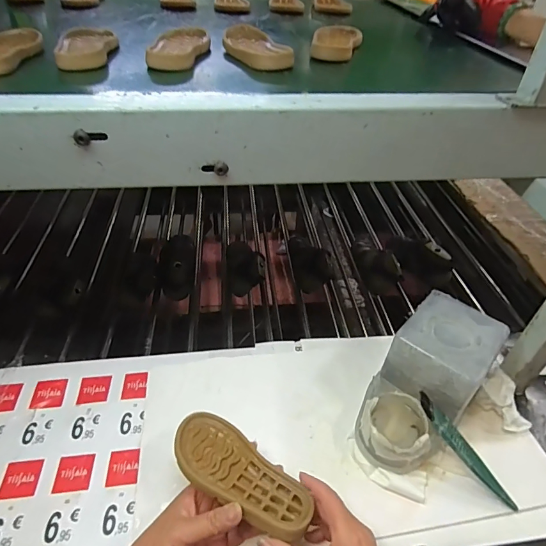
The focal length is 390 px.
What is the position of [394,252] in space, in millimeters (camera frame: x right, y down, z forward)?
(244, -41, 780)

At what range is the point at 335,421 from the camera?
0.488 meters

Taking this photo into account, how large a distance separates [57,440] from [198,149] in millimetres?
381

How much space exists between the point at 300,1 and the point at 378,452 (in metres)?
0.897

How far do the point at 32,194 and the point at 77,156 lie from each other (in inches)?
28.89

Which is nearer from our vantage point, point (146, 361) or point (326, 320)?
point (146, 361)

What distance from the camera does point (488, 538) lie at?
0.399m

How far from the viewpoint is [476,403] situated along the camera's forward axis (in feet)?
1.652

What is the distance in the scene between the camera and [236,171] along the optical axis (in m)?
0.399

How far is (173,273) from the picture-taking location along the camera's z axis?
67.9cm

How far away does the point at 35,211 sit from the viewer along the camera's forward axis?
91.6 cm

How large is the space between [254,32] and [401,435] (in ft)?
1.921

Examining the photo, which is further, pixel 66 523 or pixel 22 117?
pixel 66 523

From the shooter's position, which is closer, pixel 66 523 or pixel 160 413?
pixel 66 523

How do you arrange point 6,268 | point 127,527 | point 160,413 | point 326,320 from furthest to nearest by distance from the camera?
point 326,320 > point 6,268 > point 160,413 > point 127,527

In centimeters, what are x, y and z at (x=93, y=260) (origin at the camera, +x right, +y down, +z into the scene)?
(-36.9, -2.6, 79.7)

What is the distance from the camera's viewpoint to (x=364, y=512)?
0.410 metres

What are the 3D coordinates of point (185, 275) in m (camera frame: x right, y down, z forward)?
(-0.156, 0.005, 0.688)

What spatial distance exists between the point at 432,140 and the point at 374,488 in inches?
14.82

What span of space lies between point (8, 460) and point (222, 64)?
21.87 inches

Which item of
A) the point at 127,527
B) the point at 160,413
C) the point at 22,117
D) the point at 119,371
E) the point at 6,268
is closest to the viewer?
the point at 22,117

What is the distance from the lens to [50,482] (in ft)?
1.410

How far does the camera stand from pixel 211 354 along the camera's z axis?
56.4 cm
